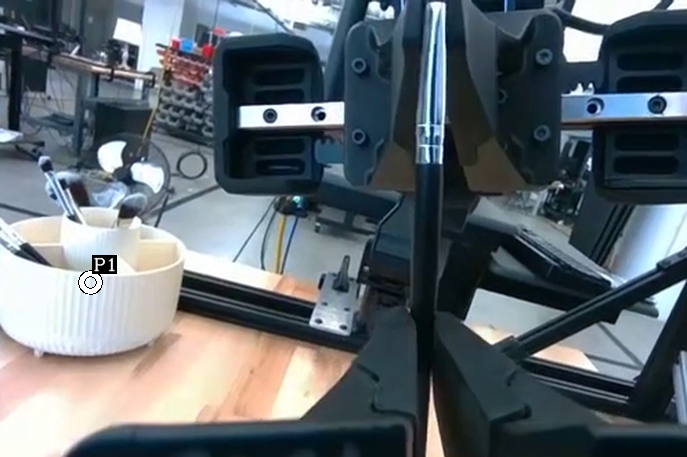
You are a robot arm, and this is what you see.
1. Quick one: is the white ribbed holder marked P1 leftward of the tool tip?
yes
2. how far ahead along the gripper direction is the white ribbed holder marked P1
23.4 cm
